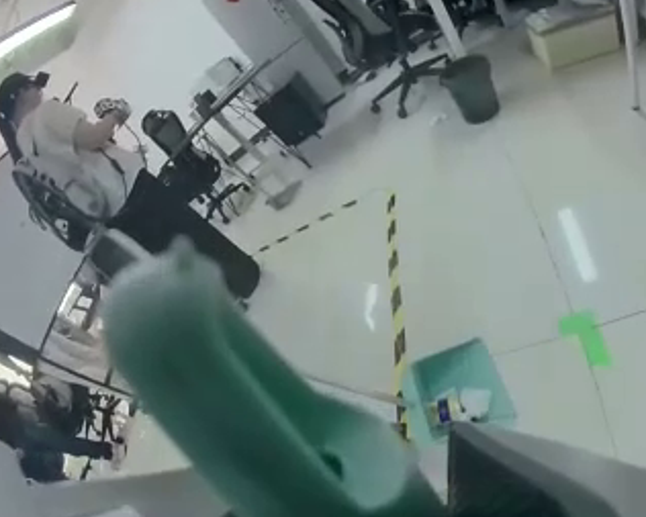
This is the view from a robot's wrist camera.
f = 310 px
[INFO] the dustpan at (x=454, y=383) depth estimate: 72.2 centimetres
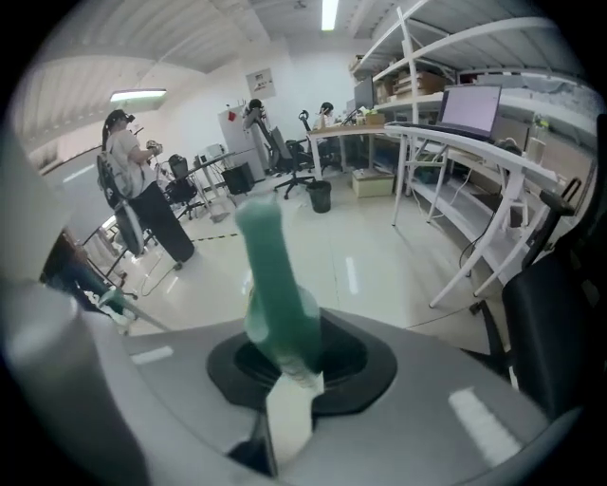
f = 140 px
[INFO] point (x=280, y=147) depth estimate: 149.9 centimetres
